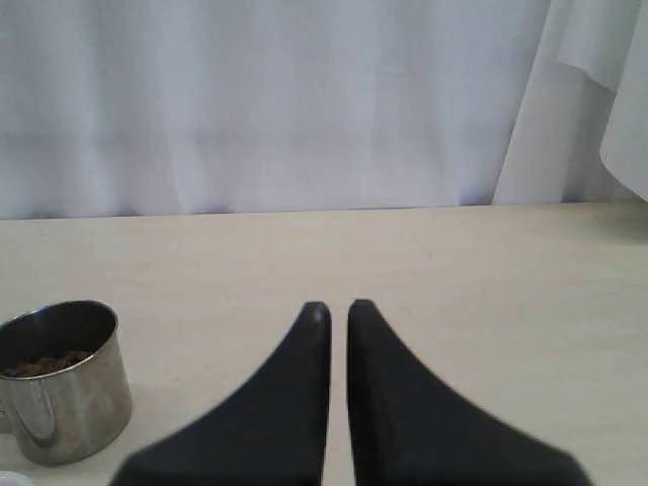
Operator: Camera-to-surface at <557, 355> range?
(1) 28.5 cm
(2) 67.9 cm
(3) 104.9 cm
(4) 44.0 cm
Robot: 4
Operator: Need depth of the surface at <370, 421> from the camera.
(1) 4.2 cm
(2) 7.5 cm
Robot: 2
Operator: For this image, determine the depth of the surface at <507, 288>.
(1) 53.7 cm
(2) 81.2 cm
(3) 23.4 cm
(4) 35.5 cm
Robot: 1
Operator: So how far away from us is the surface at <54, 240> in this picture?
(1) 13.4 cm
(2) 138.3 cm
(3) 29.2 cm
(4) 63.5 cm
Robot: 4
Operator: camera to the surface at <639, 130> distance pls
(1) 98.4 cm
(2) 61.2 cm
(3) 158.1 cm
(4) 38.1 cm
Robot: 2
